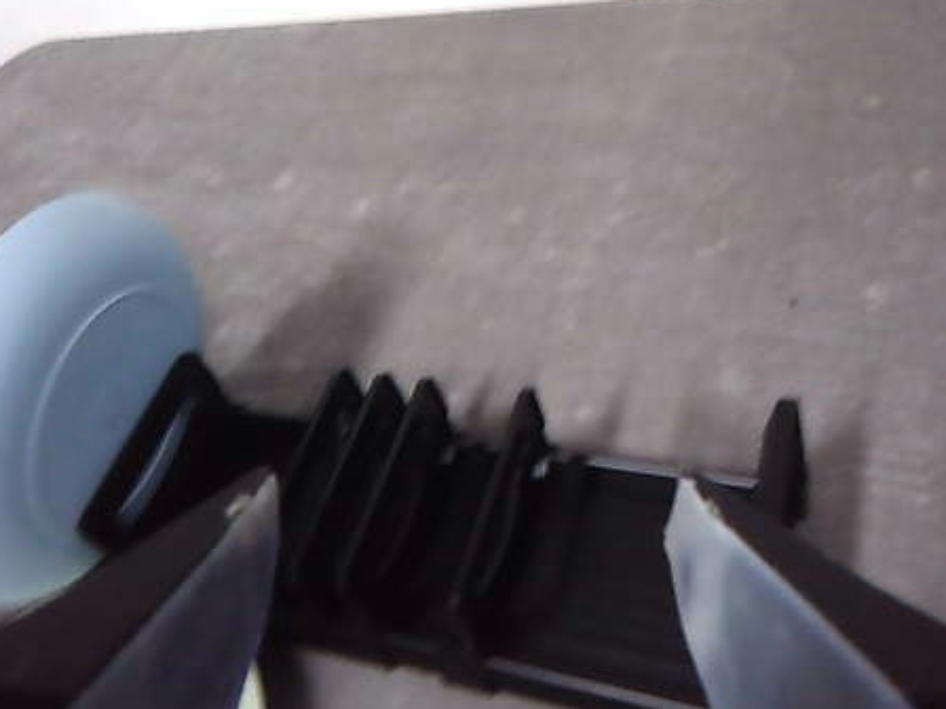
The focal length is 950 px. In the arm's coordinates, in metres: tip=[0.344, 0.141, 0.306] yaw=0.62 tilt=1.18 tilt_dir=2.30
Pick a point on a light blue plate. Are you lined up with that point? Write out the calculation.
Light blue plate: pixel (60, 334)
Going straight down, the gripper lands: below the image
Offset right in the image ≈ -0.208 m
Offset up in the image ≈ 0.196 m
Image right, in the arm's axes = (cos(yaw), sin(yaw)) = (cos(0.62), sin(0.62)) = (0.814, 0.581)
Image up, in the arm's axes = (-sin(yaw), cos(yaw)) = (-0.581, 0.814)
Move = offset right · image right + offset up · image up = -0.208 · (0.814, 0.581) + 0.196 · (-0.581, 0.814) = (-0.283, 0.039) m
Target = tip + move = (0.344, 0.141) + (-0.283, 0.039) = (0.061, 0.180) m
Distance to move = √((-0.283)² + 0.039²) = 0.286 m
Lined up (within 0.02 m)? 0.286 ≥ 0.02, so no
